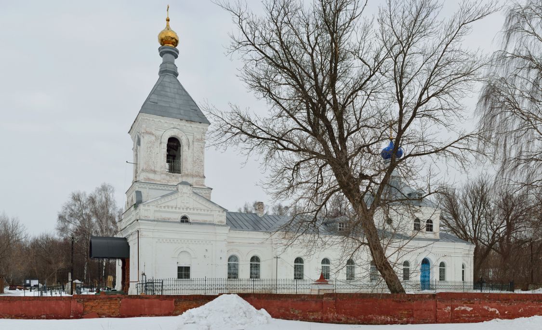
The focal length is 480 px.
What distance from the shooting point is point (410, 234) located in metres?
34.4

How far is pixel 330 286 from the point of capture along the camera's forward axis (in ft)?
65.3

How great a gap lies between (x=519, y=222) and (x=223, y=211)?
14.9 metres

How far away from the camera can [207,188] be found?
89.6ft

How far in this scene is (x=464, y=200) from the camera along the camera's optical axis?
4303cm

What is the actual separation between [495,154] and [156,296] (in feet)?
35.7

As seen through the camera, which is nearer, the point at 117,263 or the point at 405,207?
the point at 405,207

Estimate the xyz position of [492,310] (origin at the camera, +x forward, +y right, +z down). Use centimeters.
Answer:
(1248, 579, 381)

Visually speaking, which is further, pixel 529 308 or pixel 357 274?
pixel 357 274

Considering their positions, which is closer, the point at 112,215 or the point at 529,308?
the point at 529,308

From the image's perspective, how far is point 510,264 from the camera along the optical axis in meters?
18.6

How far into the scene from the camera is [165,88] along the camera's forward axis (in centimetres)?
2834

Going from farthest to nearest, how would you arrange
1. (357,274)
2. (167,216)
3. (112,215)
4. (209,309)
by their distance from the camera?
(112,215)
(357,274)
(167,216)
(209,309)

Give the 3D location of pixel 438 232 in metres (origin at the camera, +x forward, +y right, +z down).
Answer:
(33.69, 11.85, 4.77)

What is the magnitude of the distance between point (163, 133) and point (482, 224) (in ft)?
96.6

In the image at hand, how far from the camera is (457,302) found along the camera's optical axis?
12281 millimetres

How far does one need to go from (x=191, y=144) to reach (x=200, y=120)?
1631mm

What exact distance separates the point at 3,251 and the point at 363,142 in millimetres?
39398

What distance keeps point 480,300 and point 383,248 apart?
2.76 metres

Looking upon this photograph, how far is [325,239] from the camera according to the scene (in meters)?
30.4

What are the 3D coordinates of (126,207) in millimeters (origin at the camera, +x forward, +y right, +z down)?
(28297, -8549, 2516)

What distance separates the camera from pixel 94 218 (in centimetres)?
4984

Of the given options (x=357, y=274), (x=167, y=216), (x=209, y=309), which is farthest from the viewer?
(x=357, y=274)
